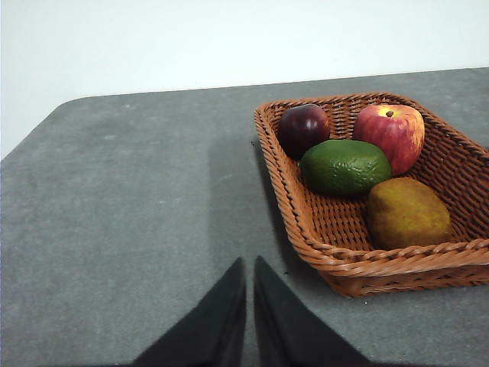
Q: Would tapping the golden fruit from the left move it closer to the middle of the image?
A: No
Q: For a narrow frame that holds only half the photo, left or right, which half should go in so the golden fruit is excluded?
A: Left
